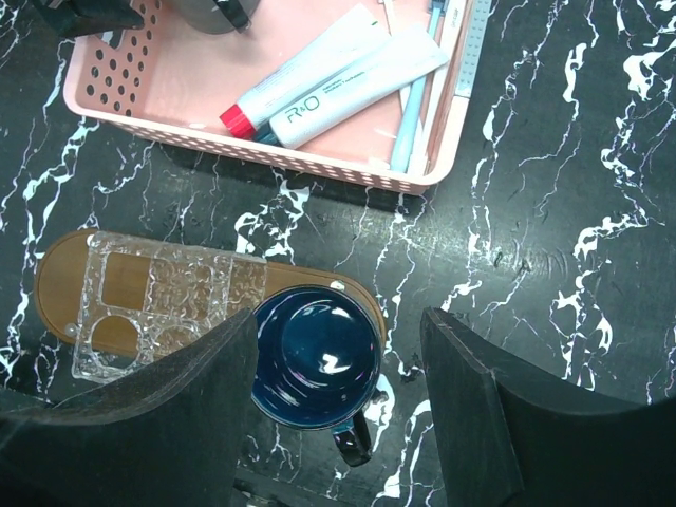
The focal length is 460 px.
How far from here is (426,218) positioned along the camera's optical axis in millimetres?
389

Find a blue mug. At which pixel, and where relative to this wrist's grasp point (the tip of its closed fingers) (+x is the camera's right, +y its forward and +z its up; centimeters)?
(319, 354), offset (-0.8, 19.7, -5.7)

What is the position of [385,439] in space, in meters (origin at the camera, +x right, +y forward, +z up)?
(0.039, 0.379, -0.155)

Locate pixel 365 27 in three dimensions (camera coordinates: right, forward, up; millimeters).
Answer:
(24, 397, 196)

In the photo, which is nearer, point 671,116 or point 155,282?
point 155,282

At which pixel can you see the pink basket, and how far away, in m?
[213, 120], 0.417 m

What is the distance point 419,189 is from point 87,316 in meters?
0.252

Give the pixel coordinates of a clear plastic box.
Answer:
[166,301]

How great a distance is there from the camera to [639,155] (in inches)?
14.60

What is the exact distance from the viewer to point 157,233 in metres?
0.419

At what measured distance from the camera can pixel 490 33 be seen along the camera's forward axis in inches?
15.54

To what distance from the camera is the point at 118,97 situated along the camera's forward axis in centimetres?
39.2

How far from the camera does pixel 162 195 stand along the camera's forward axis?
421mm

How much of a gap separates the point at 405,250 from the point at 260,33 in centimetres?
23.8

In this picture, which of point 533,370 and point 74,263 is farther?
point 74,263

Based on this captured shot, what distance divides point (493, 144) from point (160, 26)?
12.53 inches

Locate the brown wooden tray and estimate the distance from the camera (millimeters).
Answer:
(57,301), 397 millimeters

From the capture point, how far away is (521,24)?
39.2cm

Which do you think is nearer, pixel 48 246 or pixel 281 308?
pixel 281 308

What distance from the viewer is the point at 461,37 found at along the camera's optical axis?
1.170 feet
